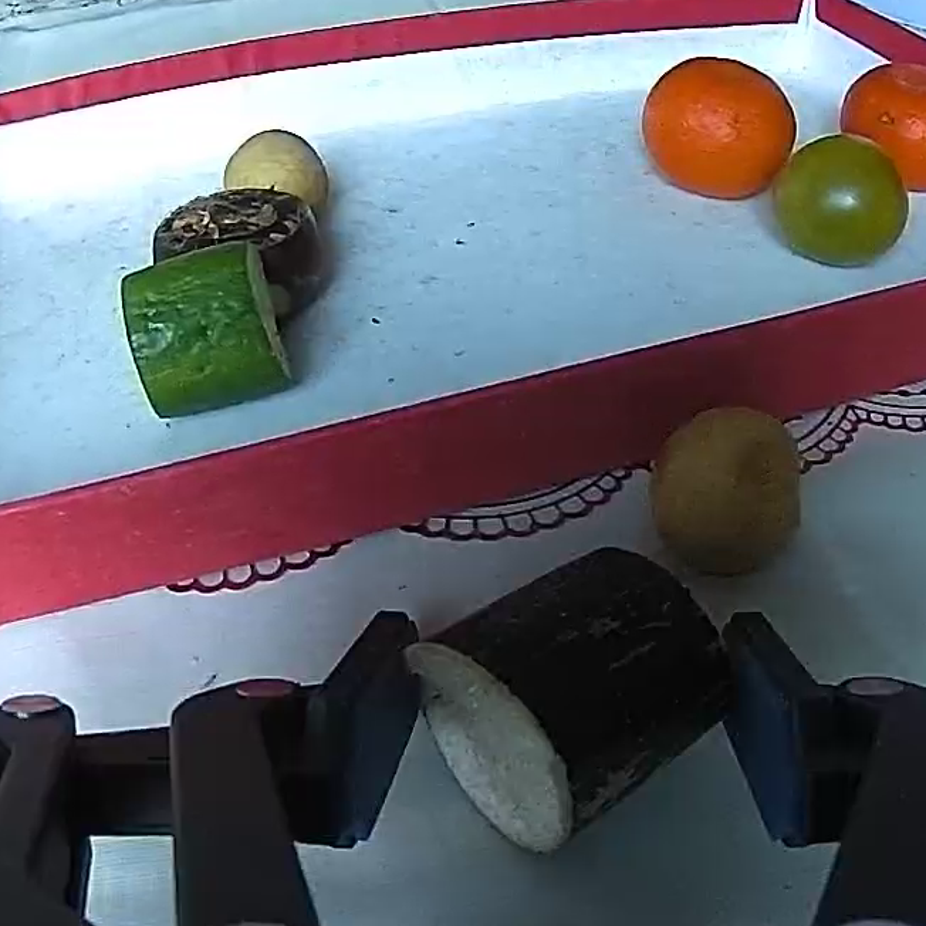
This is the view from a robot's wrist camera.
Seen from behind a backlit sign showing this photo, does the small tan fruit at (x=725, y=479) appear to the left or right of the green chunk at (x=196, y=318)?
left

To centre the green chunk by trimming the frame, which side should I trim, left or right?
right

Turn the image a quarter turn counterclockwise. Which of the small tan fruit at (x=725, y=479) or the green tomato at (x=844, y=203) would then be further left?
the green tomato

